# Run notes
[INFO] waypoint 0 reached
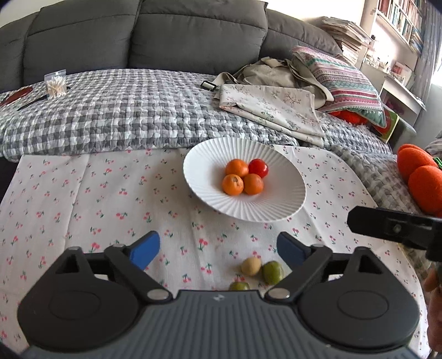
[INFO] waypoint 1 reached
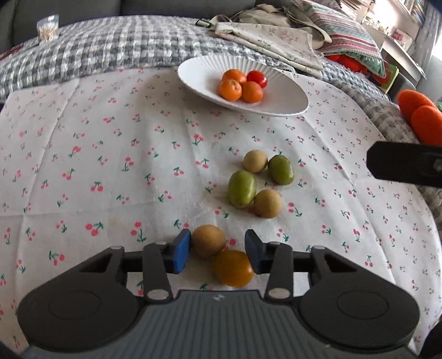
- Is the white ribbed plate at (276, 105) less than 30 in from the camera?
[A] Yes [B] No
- A
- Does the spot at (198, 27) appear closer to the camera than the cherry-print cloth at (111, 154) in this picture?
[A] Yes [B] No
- B
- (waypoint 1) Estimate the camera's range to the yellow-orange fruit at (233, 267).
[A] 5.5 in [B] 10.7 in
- A
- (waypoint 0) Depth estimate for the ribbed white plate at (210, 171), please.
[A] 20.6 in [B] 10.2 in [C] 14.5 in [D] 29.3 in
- C
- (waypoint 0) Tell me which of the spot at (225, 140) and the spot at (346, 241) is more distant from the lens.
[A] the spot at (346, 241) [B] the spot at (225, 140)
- B
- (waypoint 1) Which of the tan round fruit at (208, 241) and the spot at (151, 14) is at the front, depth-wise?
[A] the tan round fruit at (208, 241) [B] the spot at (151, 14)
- A
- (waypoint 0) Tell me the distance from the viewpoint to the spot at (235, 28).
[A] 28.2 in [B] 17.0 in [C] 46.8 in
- A
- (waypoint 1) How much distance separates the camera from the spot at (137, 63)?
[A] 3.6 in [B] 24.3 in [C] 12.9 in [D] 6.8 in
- C
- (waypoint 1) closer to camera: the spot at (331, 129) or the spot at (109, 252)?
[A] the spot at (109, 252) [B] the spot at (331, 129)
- A
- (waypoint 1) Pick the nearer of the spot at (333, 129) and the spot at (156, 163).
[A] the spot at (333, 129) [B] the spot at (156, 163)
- B
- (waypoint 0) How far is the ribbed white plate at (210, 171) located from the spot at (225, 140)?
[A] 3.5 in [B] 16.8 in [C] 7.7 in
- A
